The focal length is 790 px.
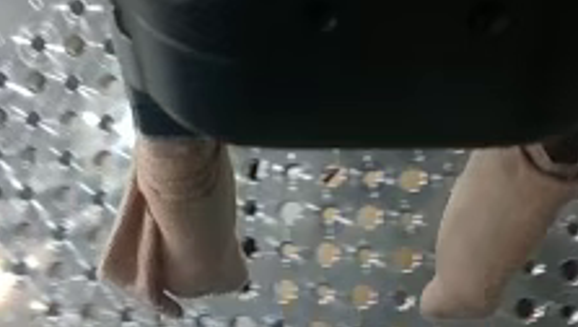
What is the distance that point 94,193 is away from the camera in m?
0.292

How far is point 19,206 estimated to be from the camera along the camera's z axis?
29.5 cm

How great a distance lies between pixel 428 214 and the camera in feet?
0.900

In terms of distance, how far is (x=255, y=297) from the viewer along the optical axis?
11.02 inches

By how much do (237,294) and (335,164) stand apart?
0.058m

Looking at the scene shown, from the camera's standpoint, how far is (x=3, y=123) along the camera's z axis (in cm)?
30.0

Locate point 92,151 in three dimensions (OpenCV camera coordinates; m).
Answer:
(-0.073, -0.004, 0.294)

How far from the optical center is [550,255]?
0.875 feet

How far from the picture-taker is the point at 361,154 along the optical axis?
279 mm

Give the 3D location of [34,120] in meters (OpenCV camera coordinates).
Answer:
(-0.095, -0.016, 0.298)

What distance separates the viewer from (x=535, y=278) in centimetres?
26.7

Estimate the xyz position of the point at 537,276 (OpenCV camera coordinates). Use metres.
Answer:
(0.085, 0.039, 0.267)

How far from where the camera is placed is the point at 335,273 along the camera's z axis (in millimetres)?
277
